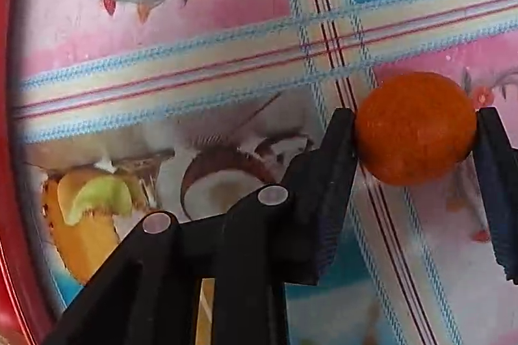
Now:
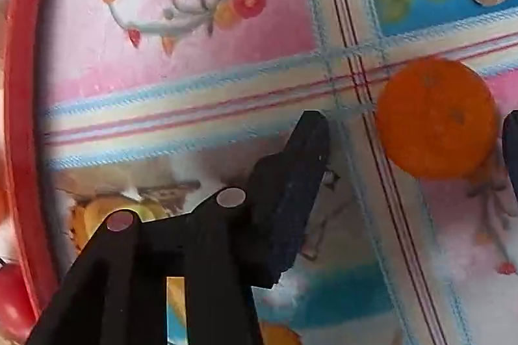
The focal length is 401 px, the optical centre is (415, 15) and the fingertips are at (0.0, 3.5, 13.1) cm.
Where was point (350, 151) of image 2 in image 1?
[323, 114]
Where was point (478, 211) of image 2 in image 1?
[451, 177]
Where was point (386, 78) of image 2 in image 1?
[359, 43]
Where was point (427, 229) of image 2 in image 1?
[401, 196]
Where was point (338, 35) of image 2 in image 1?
[311, 2]
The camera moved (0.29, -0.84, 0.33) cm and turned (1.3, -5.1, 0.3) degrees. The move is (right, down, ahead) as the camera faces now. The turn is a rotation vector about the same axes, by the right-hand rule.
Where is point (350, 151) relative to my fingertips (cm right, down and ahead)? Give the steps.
In image 1: (323, 114)
Lens distortion: small
With the camera's turn undone = (323, 114) rotated by (-1.3, 5.1, -0.3) degrees = (360, 122)
Shift in y = 122 - 151 = -29 px
Pixels from centre = 122 - 15 = 107 px
Depth = (focal length · move down - pixels from centre · move ahead) / shift = (401 · (-0.84) - 107 · 0.33) / (-29) = (-336.84 - 35.31) / (-29) = -372.15 / (-29) = 12.8 cm
Right of the camera ≈ -2.2 cm
Down from the camera ≈ 4.5 cm
Offset = (right, down, depth) - fingertips = (-2.2, 4.5, 12.8) - (0.0, 3.5, 13.1) = (-2.2, 1.0, -0.3) cm
Between the fingers? maybe
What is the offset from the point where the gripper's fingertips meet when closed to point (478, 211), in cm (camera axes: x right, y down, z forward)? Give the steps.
In image 1: (451, 177)
Lens distortion: too large to triangulate
Estimated depth ≈ 12.6 cm
Right of the camera ≈ 2.2 cm
Down from the camera ≈ 6.8 cm
Offset = (right, down, depth) - fingertips = (2.2, 6.8, 12.6) - (0.0, 3.5, 13.1) = (2.2, 3.3, -0.5) cm
Between the fingers? no
